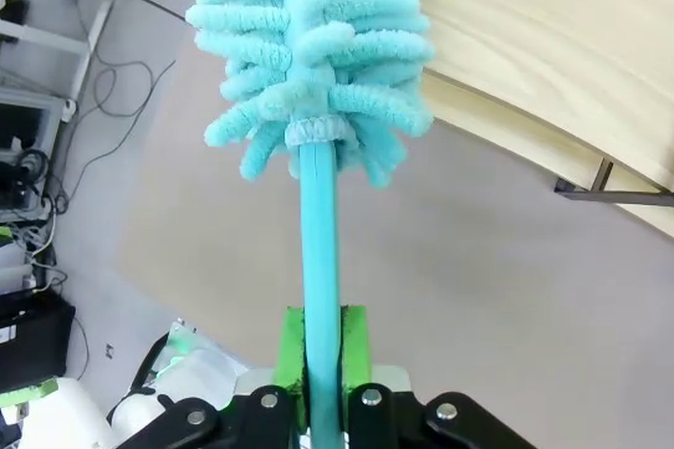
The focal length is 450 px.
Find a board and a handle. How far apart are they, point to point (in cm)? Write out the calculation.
Board: at (566, 32), depth: about 19.0 cm
Handle: at (320, 245), depth: about 12.9 cm
Offset across the image: about 15.7 cm
Depth offset = 19.0 - 12.9 = 6.1 cm
Distance = sqrt(offset across the image^2 + depth offset^2) = sqrt(15.7^2 + 6.1^2) = 16.8 cm
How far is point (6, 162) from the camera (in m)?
1.65
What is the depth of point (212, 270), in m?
0.67
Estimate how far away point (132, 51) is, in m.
1.78
